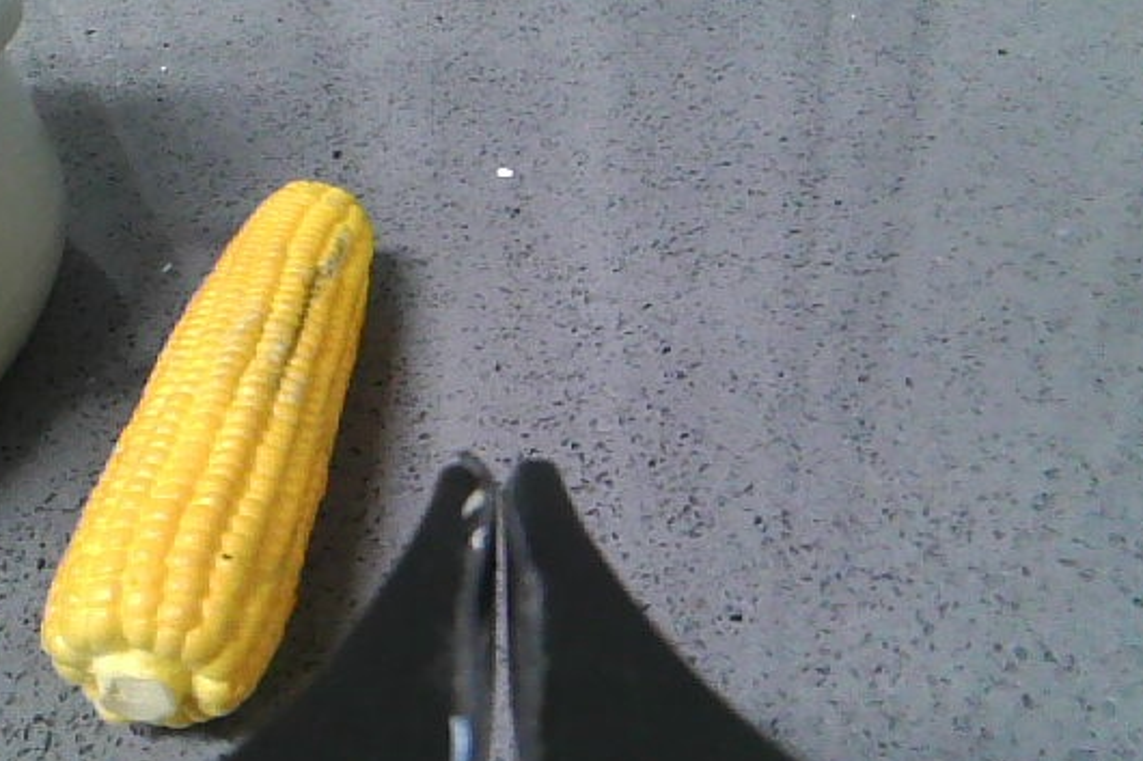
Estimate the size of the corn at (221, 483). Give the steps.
Physical size: about 15.0 cm
Opposite edges: (118, 720), (347, 194)
Apparent size = sqrt((347 - 118)^2 + (720 - 194)^2) = 574 px
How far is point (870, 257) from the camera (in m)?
0.317
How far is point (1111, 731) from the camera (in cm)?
20.6
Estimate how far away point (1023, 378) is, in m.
0.275
